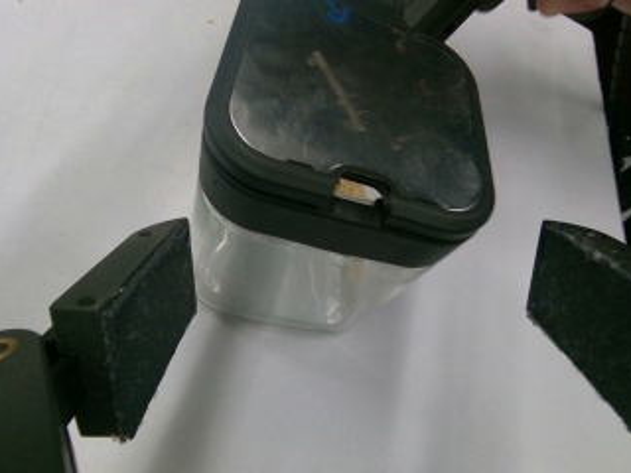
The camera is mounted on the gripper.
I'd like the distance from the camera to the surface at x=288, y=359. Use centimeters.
16.2 cm
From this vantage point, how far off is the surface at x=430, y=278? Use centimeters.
20.0 cm
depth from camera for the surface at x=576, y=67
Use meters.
0.333 m
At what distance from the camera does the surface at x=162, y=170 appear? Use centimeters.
18.4 cm
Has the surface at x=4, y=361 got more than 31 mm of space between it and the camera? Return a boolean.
true
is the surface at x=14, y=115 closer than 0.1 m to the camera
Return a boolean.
false
